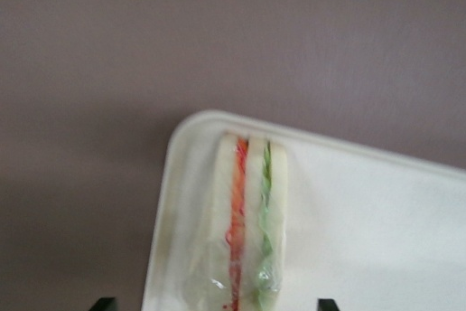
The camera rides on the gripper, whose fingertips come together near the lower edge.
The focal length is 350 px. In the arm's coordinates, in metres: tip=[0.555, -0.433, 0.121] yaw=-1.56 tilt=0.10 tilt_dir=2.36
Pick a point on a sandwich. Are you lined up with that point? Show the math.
Sandwich: at (244, 256)
Going straight down, the gripper lands at: (229, 265)
Gap right in the picture ≈ 0.008 m
Gap up in the picture ≈ 0.004 m
Picture right, in the arm's axes = (cos(yaw), sin(yaw)) = (cos(-1.56), sin(-1.56)) = (0.011, -1.000)
Picture up, in the arm's axes = (-sin(yaw), cos(yaw)) = (1.000, 0.011)
Move = gap right × picture right + gap up × picture up = 0.008 × (0.011, -1.000) + 0.004 × (1.000, 0.011) = (0.004, -0.008) m
Target = tip + move = (0.555, -0.433) + (0.004, -0.008) = (0.559, -0.441) m
Length of the move = √(0.004² + (-0.008)²) = 0.009 m
Lined up (within 0.02 m)? 0.009 < 0.02, so yes
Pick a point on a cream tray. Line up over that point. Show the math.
Cream tray: at (407, 268)
Going straight down, the gripper lands at: (229, 265)
Gap right in the picture ≈ 0.134 m
Gap up in the picture ≈ -0.036 m
Picture right, in the arm's axes = (cos(yaw), sin(yaw)) = (cos(-1.56), sin(-1.56)) = (0.011, -1.000)
Picture up, in the arm's axes = (-sin(yaw), cos(yaw)) = (1.000, 0.011)
Move = gap right × picture right + gap up × picture up = 0.134 × (0.011, -1.000) + (-0.036) × (1.000, 0.011) = (-0.035, -0.134) m
Target = tip + move = (0.555, -0.433) + (-0.035, -0.134) = (0.520, -0.567) m
Length of the move = √((-0.035)² + (-0.134)²) = 0.138 m
Lined up already (within 0.02 m)? 0.138 ≥ 0.02, so no
